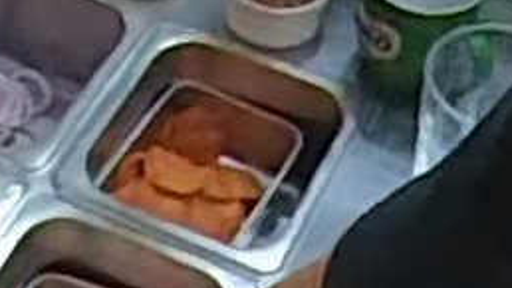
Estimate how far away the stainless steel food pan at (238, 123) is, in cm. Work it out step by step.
Opposite edges: (69, 156), (288, 256)
Physical size ≈ 16.2 cm
Size in pixels = √((288 - 69)² + (256 - 156)²) = 241 px
Focal length ≈ 1410 px
Distance from the camera = focal length · physical size / size in pixels = 1410 · 16.2 / 241 = 94.8 cm
